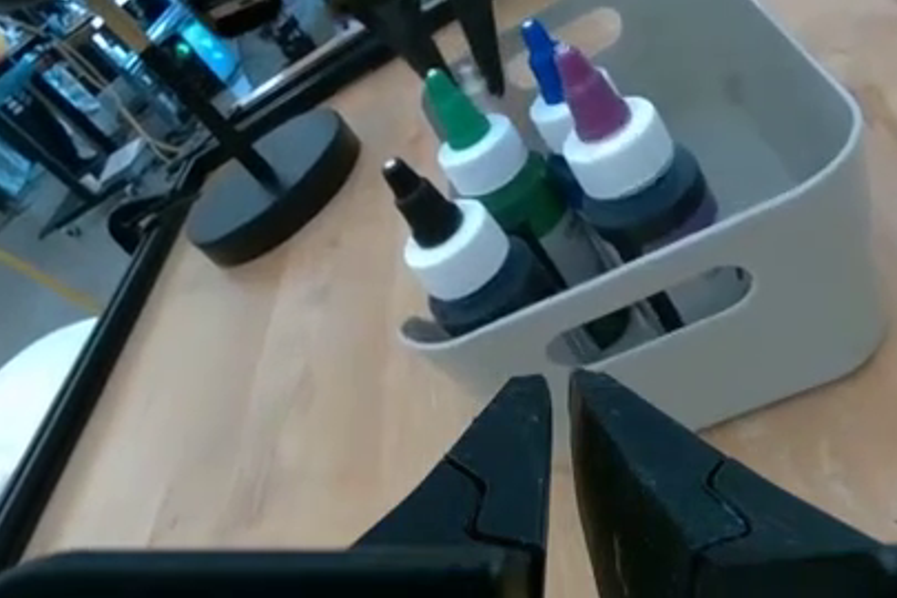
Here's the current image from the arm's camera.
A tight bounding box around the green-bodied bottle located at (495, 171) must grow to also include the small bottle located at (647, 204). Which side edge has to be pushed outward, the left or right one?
right
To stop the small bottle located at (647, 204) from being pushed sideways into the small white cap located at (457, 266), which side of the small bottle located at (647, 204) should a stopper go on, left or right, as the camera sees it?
left
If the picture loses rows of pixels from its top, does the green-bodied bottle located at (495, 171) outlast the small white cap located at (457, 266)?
no
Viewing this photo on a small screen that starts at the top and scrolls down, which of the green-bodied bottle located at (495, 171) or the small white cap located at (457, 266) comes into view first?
the green-bodied bottle
